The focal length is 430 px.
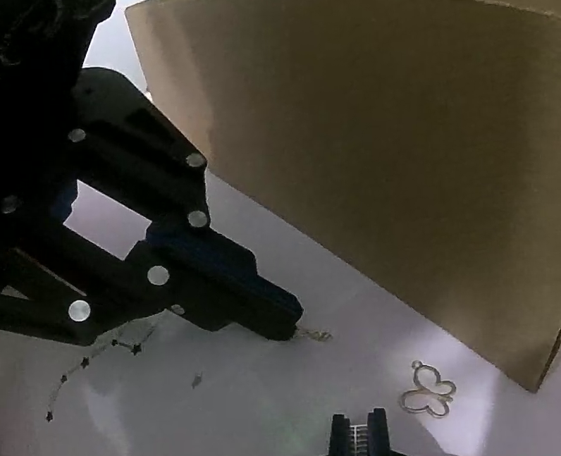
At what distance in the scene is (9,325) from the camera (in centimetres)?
11.1

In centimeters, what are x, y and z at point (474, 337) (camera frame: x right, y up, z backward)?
(6.4, -3.5, -13.0)

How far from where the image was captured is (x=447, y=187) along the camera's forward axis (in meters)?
0.107

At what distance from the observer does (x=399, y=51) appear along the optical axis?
0.095m

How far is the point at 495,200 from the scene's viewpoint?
0.311 feet

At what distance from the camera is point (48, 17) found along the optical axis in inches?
3.67

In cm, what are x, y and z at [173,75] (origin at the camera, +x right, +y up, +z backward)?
(-6.2, 8.8, -23.2)

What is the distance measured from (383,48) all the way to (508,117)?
0.117 feet

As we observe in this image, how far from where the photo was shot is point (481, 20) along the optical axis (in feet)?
0.237

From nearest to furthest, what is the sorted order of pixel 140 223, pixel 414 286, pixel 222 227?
pixel 414 286 → pixel 222 227 → pixel 140 223

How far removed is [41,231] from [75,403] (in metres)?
0.082

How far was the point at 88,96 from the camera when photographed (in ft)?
0.497

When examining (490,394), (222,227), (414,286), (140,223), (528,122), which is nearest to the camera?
(528,122)

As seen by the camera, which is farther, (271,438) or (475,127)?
(271,438)

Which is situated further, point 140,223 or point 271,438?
point 140,223

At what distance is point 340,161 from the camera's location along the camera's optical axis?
14.4 centimetres

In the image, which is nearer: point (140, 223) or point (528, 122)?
point (528, 122)

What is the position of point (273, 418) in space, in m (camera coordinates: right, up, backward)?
(-0.004, -0.063, -0.135)

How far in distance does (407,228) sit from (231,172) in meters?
0.130

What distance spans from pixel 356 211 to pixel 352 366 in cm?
5.5

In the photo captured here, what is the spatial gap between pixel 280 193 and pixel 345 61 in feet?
0.307

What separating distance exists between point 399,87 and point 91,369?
16.5cm

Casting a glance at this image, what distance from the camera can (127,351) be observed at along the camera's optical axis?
0.176 m
